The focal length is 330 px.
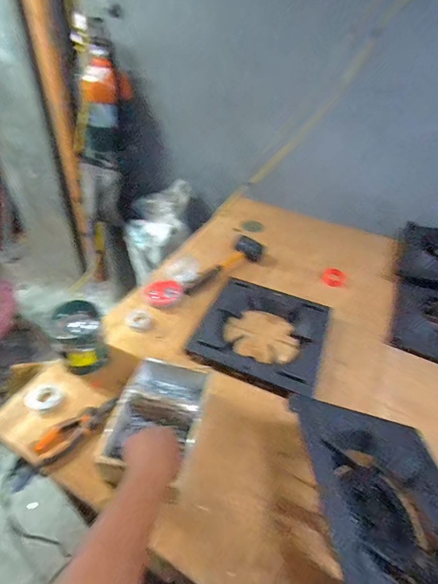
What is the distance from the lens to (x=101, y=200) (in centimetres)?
151.1

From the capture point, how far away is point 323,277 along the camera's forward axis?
1.101 metres

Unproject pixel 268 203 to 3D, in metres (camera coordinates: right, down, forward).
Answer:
(0.229, -0.411, 1.539)

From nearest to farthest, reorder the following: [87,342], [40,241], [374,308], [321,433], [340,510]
[340,510]
[321,433]
[87,342]
[374,308]
[40,241]

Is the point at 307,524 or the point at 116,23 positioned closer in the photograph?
the point at 307,524

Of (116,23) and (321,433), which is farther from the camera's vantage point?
(116,23)

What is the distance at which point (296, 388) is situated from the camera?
0.711 meters

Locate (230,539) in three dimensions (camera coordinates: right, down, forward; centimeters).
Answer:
(1.7, 39.3, 53.3)

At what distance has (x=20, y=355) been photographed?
1586 millimetres

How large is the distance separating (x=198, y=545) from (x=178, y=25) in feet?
4.846

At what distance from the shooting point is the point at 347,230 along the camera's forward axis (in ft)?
4.921

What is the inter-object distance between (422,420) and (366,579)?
42.2 cm

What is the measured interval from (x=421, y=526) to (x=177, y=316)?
0.642 metres

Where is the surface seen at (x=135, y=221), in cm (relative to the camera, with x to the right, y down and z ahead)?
(-38.4, -32.4, 150.0)

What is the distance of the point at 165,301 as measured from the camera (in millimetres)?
927

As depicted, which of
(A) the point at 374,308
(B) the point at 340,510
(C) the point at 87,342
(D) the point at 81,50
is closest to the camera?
(B) the point at 340,510

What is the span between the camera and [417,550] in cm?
49.3

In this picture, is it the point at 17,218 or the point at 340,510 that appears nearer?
the point at 340,510

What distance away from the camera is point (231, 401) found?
29.43 inches

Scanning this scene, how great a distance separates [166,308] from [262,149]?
77.7 centimetres

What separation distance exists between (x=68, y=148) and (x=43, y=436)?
1.504 meters

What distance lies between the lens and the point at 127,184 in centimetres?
147.9

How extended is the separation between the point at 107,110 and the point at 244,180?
2.112 ft
